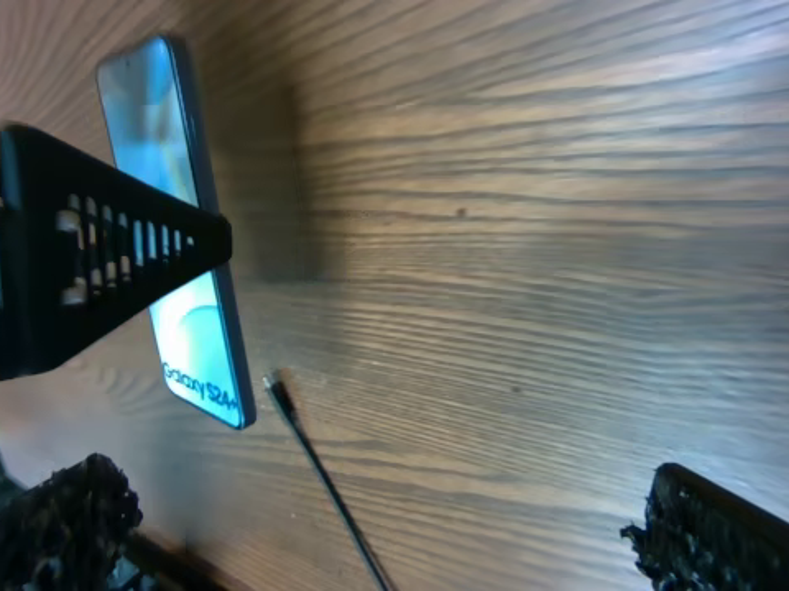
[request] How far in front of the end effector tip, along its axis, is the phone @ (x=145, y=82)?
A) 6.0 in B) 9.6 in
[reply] A
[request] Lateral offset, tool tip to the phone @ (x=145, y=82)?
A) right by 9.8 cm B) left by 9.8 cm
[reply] B
